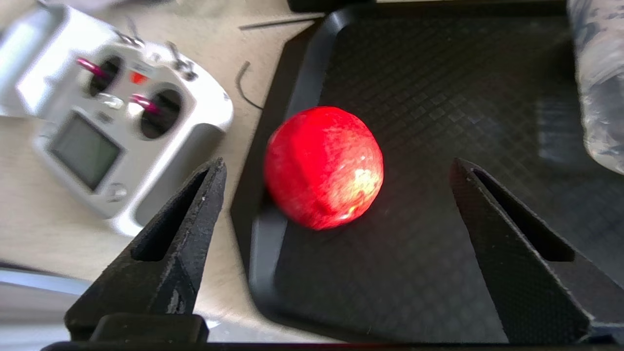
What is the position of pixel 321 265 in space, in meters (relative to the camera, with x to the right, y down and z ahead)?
(0.006, 0.066, 0.230)

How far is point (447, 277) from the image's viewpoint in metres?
0.208

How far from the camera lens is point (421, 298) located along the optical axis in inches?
8.16

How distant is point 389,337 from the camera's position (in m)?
0.203

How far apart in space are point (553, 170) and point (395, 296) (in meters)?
0.141

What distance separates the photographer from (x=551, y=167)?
0.723 feet

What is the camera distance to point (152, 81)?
0.269m

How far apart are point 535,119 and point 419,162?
0.301ft

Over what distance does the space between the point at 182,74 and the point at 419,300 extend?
251mm

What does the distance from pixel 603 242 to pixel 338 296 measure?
17.1cm

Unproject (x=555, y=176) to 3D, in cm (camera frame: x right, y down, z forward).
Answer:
(16.8, 0.1, 21.8)

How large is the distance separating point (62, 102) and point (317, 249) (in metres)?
0.290

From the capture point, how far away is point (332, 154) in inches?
7.17

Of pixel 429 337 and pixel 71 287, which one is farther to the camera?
pixel 71 287

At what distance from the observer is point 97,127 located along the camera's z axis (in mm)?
283

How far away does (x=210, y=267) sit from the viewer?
10.61 inches

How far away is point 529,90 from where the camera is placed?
246 mm

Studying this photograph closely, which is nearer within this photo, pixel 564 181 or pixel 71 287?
pixel 564 181

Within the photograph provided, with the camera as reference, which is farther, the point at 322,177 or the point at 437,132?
the point at 437,132

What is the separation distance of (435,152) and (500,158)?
0.150ft

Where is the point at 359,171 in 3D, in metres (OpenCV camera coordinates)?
(0.027, -0.002, 0.184)
